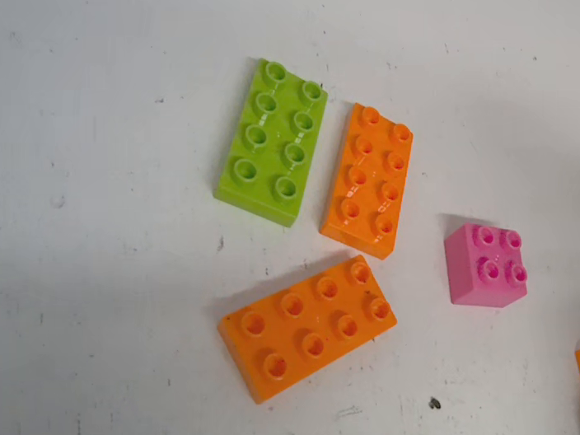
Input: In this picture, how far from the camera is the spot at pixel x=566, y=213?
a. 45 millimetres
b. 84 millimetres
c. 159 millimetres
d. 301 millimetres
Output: d.
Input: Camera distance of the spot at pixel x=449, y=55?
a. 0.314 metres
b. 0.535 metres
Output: a.
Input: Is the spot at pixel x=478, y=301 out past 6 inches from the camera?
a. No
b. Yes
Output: b.
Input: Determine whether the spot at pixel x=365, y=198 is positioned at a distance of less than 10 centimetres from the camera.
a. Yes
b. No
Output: b.
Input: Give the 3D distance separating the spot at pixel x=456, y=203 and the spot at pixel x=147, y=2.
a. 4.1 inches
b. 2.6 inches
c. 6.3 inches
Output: c.
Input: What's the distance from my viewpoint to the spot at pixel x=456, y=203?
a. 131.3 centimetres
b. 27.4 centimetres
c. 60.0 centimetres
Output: b.
